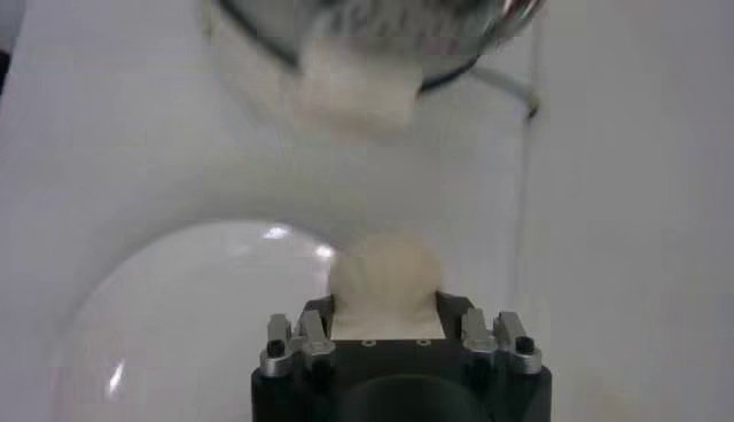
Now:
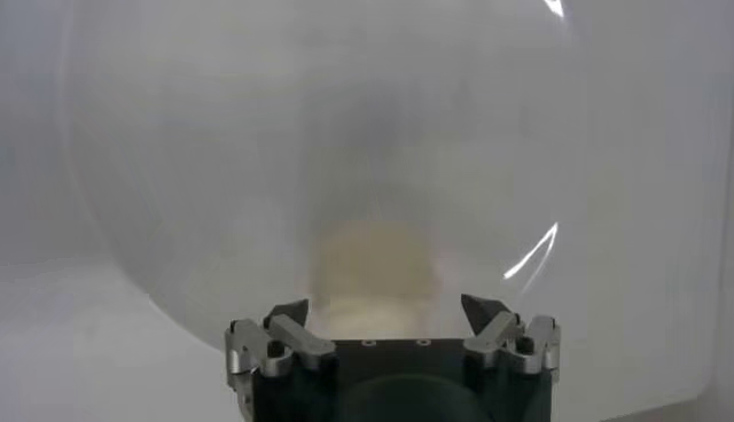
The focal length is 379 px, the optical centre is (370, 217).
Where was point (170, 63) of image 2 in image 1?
[149, 312]
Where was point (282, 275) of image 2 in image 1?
out of view
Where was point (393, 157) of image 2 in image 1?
hidden
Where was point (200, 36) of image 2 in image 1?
[171, 296]
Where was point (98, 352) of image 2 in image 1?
out of view
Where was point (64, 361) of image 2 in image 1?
out of view
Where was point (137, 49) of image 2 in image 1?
[131, 304]
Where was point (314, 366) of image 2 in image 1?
on the gripper
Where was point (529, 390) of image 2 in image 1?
on the gripper
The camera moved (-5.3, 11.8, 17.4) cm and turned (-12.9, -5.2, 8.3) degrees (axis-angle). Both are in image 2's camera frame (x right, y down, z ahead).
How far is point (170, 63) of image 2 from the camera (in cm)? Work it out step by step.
In image 1: (149, 312)
Lens distortion: small
Without the rotation = (149, 312) rotated by (12.9, 5.2, -8.3) degrees = (209, 249)
Parallax in y = 249 − 63 = 186 px
Pixels from centre = 249 − 217 = 32 px
Depth = (focal length × move down − pixels from centre × move ahead) / parallax = (379 × 11.8 − 32 × 17.4) / 186 = (4472.2 − 556.8) / 186 = 3915.4 / 186 = 21.1 cm
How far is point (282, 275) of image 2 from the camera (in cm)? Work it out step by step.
In image 1: out of view, so can't triangulate
Estimated depth ≈ 24.0 cm
